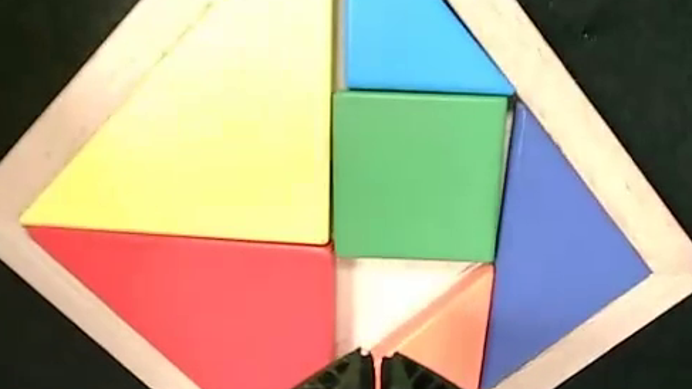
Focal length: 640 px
Please compare the orange triangle seen at (445, 338) and the blue triangle seen at (407, 41) and say which is nearer to the camera. Reply in plain English.

Comparing how far the orange triangle seen at (445, 338) and the blue triangle seen at (407, 41) are from the camera, the nearer is the blue triangle.

Quick check: width of the green square? Reply in plain English.

The width of the green square is 36 mm.

